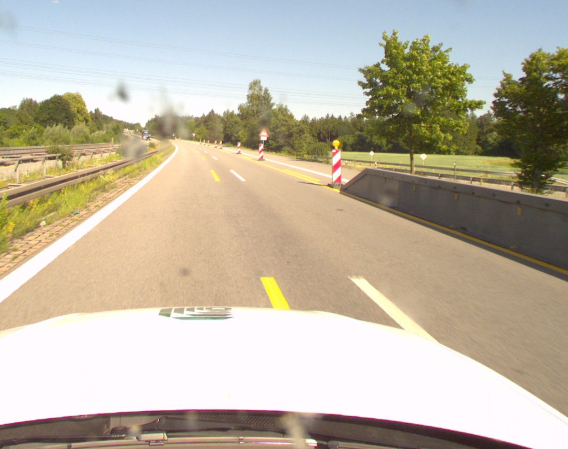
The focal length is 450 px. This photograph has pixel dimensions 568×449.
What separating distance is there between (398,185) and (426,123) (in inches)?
689

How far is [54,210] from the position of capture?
27.5 ft

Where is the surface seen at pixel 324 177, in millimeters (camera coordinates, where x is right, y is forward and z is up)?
(1405, 17417, 1770)

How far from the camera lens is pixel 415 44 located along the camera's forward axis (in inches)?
1070

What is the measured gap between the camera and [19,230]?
6.60 metres

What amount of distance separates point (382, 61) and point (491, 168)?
2582 cm

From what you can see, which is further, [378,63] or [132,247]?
[378,63]

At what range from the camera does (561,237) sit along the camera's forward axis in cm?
621

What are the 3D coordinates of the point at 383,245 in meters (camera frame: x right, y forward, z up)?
(1.28, 6.72, -0.24)

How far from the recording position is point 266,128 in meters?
62.2

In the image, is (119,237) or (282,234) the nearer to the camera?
(119,237)

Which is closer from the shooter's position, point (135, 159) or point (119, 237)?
point (119, 237)

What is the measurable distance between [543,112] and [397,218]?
39.8 feet

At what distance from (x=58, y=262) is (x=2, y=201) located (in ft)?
5.49

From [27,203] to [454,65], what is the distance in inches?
873

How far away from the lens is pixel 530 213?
6.65 meters

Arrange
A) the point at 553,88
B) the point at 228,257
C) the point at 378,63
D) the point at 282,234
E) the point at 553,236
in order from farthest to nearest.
the point at 378,63 > the point at 553,88 > the point at 282,234 > the point at 553,236 > the point at 228,257

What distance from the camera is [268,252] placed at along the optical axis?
6.15 meters

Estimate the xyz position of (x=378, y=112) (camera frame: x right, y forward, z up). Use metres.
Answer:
(5.55, 28.04, 6.75)

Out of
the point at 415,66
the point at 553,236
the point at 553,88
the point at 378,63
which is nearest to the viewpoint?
the point at 553,236

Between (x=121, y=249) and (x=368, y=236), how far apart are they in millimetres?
3670

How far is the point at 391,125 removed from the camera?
25.8 metres

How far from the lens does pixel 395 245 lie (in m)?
6.75
